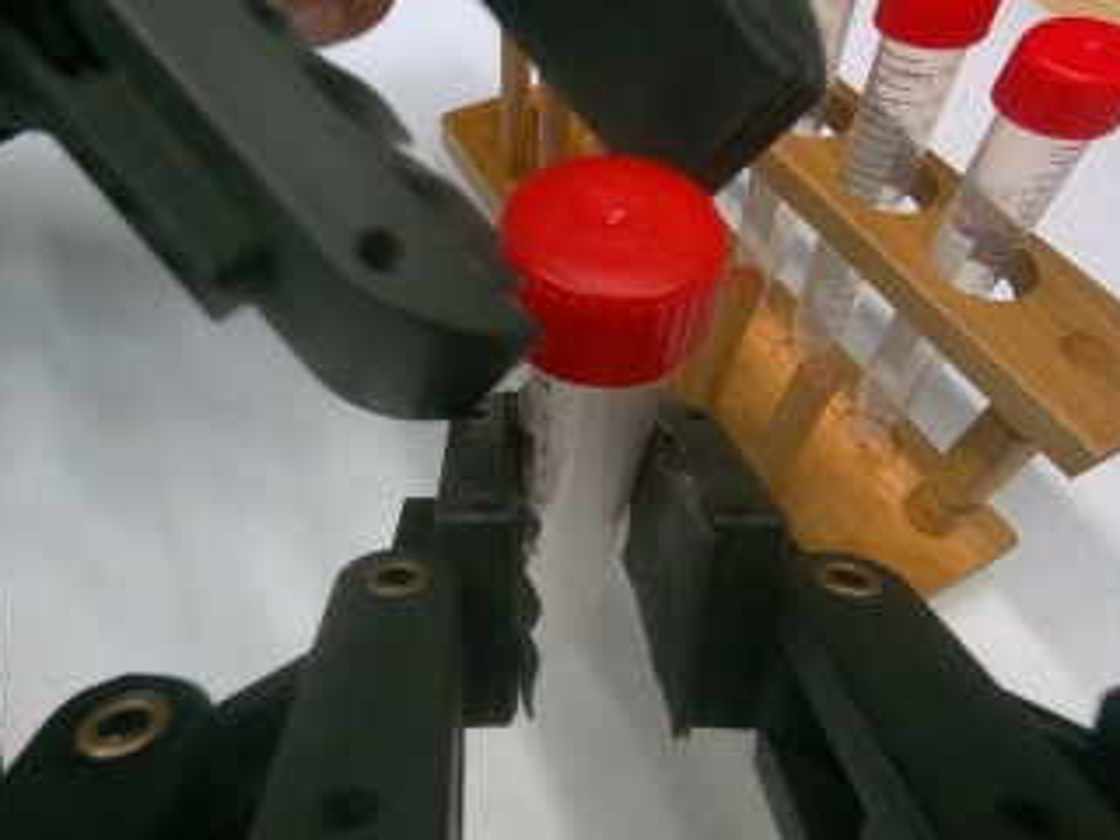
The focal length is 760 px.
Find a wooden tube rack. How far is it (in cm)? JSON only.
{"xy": [1083, 376], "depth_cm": 14.7}
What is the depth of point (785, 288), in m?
0.25
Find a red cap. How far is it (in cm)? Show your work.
Position in the image: (610, 222)
Edges: (614, 159), (614, 386)
Size in the image = 386 - 159 = 227 px
Actual size: about 1.7 cm
Depth = focal length * actual size / size in the image = 760 * 1.7 / 227 = 5.7 cm
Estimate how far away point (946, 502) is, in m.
0.19
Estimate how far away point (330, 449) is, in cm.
24.0
